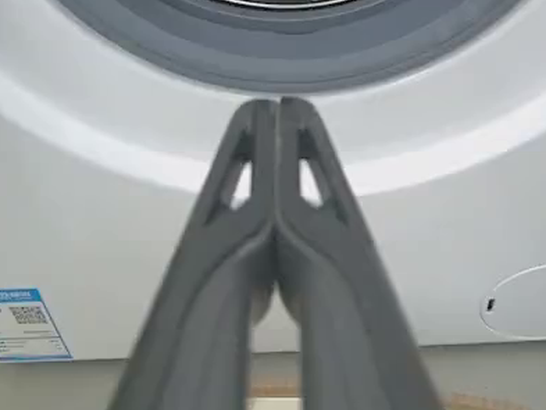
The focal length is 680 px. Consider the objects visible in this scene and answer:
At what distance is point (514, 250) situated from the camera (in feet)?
1.747

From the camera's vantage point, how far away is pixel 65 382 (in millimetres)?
679

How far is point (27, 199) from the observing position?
49.6 centimetres

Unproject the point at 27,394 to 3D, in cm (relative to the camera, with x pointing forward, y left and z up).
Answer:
(67.6, 22.9, -17.3)

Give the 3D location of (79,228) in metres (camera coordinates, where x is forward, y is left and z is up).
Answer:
(0.518, 0.143, -0.016)

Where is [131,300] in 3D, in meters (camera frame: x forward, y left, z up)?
(0.586, 0.117, -0.077)

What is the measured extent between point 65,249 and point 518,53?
358mm

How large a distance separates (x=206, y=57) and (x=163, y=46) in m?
0.028

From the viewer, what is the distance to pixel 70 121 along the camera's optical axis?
46.0cm

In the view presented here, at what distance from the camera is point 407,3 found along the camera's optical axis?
430 mm

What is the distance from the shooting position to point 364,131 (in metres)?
0.466

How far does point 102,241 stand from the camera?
0.528m

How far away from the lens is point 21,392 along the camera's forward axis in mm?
679

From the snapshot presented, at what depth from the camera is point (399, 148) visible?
475 mm
